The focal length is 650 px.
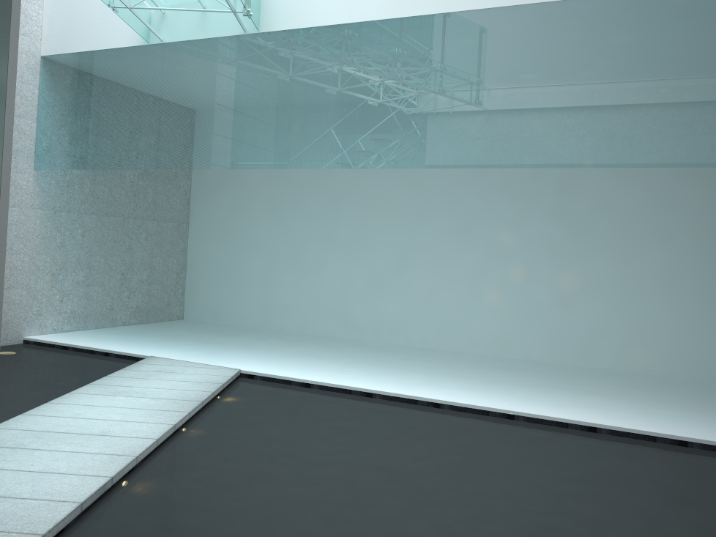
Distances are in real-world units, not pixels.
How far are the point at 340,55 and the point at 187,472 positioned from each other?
315 cm

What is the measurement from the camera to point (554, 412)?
4.27 metres

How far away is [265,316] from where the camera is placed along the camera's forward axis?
7.70 m

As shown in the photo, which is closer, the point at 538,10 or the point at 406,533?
the point at 406,533

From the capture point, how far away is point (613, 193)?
612 centimetres

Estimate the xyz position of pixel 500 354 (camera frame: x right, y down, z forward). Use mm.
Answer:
(1430, 859, 6561)

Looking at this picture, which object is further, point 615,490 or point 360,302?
point 360,302

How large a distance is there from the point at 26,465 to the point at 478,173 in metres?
5.05

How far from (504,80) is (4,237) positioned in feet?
11.0

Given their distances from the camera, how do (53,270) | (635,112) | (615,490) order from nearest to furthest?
1. (615,490)
2. (635,112)
3. (53,270)

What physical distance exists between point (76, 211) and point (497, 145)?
14.5ft

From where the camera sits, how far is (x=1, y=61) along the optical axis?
5.72 ft

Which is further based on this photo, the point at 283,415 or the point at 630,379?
the point at 630,379

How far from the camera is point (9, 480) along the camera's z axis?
2.56m

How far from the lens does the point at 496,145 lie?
14.0 ft

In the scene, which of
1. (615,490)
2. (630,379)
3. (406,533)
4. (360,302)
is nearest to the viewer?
(406,533)

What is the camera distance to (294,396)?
454 centimetres

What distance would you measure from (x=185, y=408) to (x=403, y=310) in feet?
11.6

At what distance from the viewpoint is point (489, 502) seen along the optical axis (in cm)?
278

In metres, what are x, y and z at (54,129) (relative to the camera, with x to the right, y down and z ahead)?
(-2.81, -1.29, 5.96)

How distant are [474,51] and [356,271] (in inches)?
132

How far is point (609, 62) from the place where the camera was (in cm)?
399

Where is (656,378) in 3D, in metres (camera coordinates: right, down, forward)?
(2.64, 0.97, 5.79)
